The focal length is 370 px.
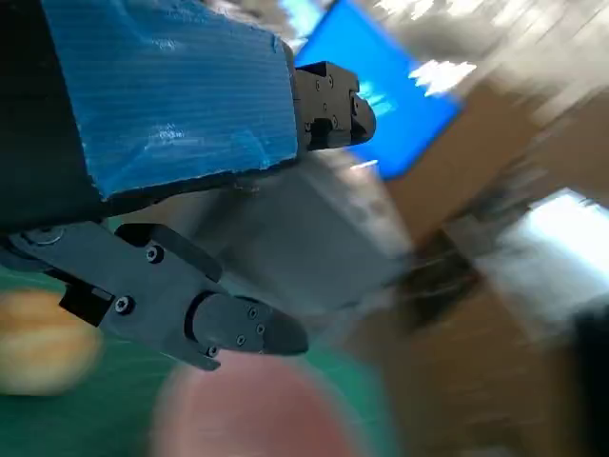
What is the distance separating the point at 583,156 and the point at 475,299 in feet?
4.436

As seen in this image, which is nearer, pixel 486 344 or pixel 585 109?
pixel 486 344

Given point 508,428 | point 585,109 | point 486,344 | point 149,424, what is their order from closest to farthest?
point 149,424, point 508,428, point 486,344, point 585,109

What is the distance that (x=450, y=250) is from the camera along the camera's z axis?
2.902m

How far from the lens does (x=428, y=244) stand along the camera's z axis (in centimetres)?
299.8

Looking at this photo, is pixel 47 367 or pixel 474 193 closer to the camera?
pixel 47 367

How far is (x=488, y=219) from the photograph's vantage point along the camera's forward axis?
288.0cm

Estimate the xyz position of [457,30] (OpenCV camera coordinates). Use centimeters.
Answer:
(113.1, -147.0, 272.1)

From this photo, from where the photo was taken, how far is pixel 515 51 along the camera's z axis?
276.0 cm

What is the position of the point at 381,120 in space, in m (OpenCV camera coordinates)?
(0.288, -0.409, 1.383)

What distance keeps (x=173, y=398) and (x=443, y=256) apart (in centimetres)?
286.2

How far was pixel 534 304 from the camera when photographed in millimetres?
2277

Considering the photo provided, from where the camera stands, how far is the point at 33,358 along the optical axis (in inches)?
10.47

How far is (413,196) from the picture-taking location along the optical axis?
3.054m

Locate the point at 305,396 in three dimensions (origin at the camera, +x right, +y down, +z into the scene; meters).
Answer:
(0.002, 0.166, 0.373)

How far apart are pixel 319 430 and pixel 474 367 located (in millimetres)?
2169

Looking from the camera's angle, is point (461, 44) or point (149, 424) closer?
point (149, 424)

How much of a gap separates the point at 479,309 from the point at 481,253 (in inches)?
20.05

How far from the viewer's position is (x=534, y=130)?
9.069 feet

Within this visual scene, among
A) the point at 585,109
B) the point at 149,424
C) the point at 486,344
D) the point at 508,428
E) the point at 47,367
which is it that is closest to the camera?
the point at 47,367

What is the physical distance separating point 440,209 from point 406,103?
1759 mm

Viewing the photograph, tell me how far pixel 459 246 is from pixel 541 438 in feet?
4.759

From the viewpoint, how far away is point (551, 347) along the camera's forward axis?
6.624 ft
